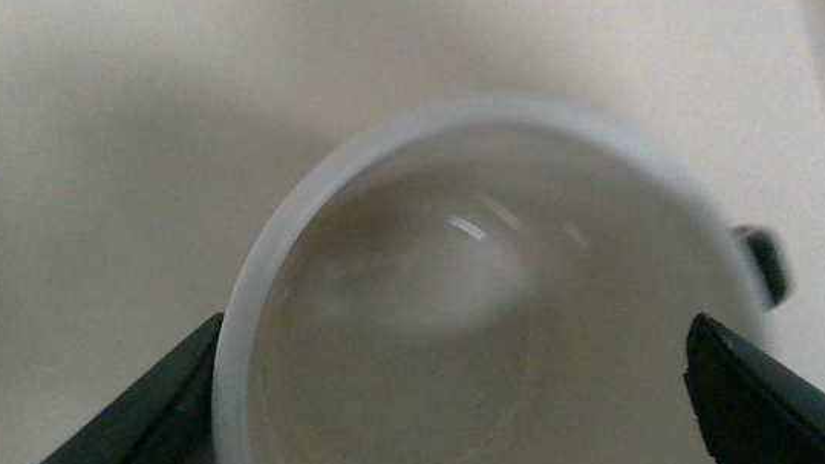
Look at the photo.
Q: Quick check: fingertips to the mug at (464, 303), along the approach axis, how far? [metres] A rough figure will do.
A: 0.05 metres.
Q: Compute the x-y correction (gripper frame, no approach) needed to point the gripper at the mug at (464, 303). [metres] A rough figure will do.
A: Go 0.01 metres to the right and 0.04 metres down.
